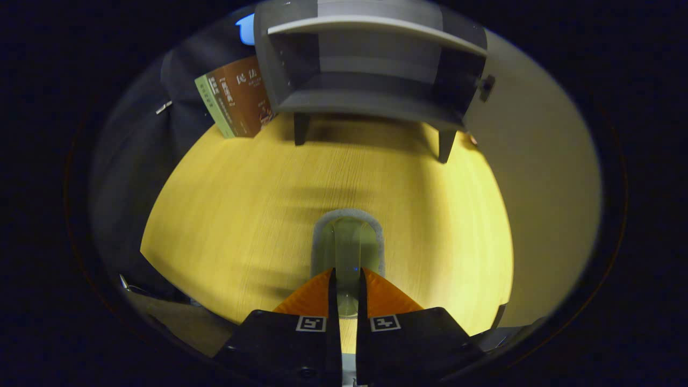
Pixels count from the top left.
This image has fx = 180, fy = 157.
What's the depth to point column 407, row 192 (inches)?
12.4
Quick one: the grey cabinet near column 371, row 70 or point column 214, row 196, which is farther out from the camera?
grey cabinet near column 371, row 70
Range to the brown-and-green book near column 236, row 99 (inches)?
11.5
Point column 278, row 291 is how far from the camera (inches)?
9.2
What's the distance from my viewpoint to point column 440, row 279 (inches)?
9.2
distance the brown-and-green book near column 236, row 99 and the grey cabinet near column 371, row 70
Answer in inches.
16.0
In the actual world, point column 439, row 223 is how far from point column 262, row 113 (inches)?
21.2
